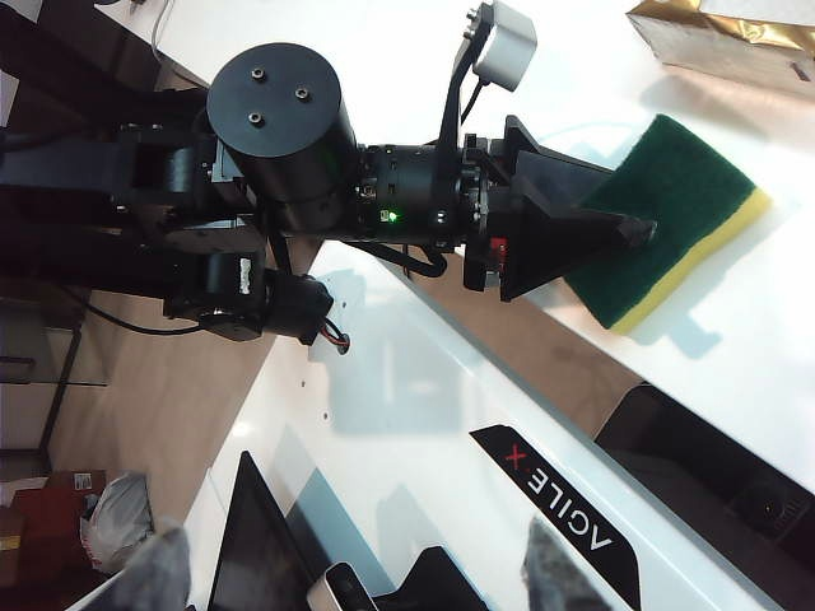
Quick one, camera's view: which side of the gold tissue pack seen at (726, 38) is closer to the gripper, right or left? Left
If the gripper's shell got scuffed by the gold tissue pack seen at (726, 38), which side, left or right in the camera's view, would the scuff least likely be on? Left
